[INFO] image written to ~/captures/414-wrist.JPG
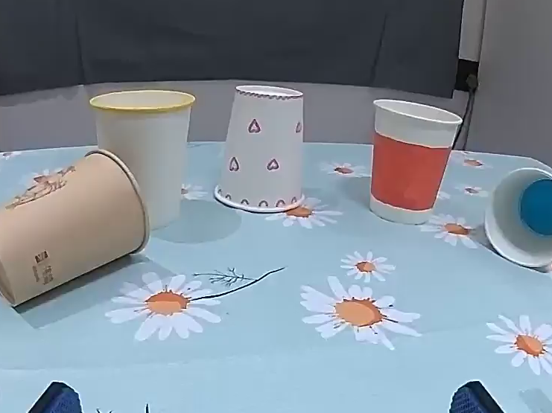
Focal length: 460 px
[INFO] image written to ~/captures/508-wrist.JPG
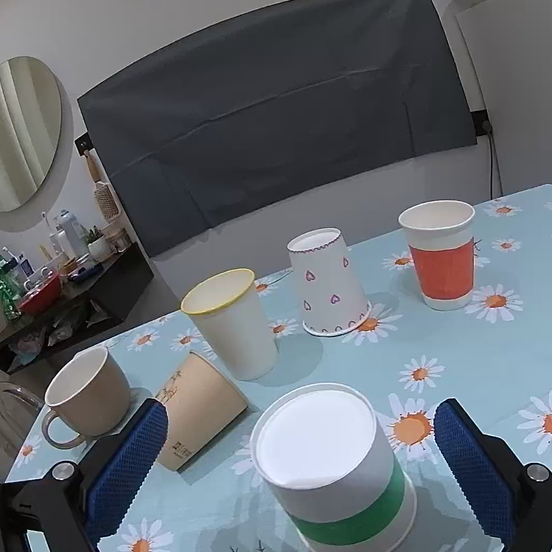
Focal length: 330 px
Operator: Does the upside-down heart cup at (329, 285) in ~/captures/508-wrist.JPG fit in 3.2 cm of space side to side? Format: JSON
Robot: {"answer": false}
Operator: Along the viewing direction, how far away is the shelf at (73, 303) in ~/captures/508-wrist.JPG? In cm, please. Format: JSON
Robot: {"answer_cm": 73.6}
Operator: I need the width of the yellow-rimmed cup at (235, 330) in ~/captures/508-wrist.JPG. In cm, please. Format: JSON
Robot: {"answer_cm": 5.9}
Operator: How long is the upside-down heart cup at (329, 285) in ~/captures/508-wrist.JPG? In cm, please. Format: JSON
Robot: {"answer_cm": 10.6}
